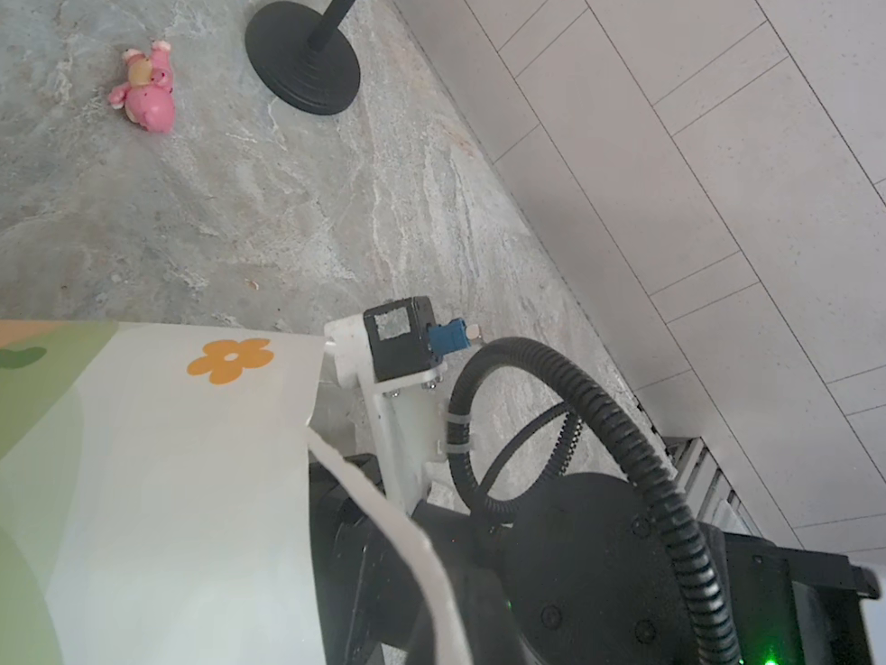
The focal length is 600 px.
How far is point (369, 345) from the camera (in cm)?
27.4
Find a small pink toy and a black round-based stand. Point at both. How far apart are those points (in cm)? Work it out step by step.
Small pink toy: pixel (142, 95), depth ≈ 44.1 cm
Black round-based stand: pixel (304, 69), depth ≈ 57.7 cm
Offset in the image plane ≈ 10.0 cm
Depth offset = 57.7 - 44.1 = 13.6 cm
Straight-line distance = √(offset in the image plane² + depth offset²) = √(10.0² + 13.6²) = 16.9 cm
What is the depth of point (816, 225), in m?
0.61
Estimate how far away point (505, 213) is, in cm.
71.0
